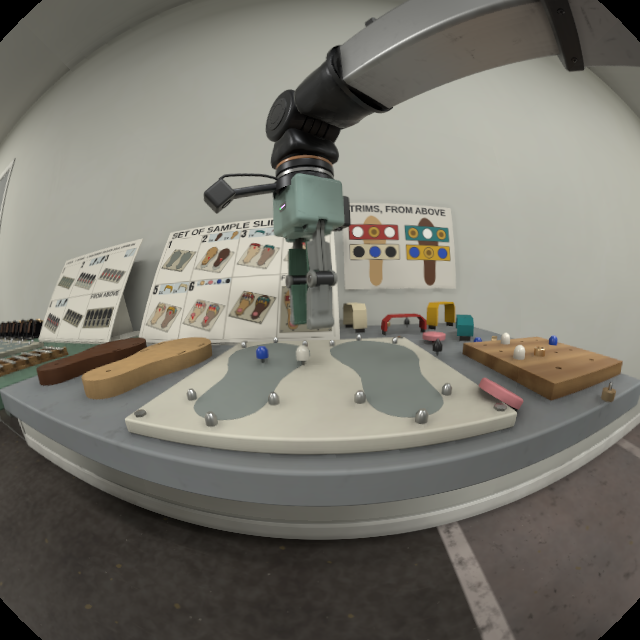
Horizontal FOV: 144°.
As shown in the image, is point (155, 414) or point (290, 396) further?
point (290, 396)

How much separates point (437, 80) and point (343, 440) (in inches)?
10.56

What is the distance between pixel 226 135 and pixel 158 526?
146.1 cm

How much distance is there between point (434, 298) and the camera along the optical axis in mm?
618

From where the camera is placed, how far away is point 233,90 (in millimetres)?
551

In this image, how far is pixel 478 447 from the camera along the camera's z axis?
11.7 centimetres

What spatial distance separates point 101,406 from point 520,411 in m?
0.355

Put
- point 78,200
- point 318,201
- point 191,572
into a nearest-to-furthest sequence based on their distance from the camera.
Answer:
point 318,201 → point 191,572 → point 78,200

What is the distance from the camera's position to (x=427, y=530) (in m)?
0.695

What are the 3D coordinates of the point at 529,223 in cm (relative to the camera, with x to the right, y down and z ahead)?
(66.6, -30.7, 57.9)

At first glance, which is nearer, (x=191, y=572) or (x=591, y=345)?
(x=191, y=572)

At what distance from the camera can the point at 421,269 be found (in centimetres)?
60.6

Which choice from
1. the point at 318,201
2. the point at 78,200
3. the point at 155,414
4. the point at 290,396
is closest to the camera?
the point at 155,414

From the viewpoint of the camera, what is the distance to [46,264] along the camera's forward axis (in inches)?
24.90

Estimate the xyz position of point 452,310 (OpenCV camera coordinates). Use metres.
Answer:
(0.313, -0.022, 0.548)

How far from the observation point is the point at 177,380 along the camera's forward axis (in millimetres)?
251

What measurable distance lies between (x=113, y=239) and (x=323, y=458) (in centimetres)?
90.5

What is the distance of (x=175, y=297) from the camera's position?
48.1cm

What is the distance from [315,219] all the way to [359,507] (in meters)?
0.891

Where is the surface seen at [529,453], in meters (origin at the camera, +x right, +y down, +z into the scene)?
(0.140, 0.089, 0.113)

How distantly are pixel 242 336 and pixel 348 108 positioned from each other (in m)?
0.383

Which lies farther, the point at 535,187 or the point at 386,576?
the point at 535,187

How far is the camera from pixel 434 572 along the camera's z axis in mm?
491
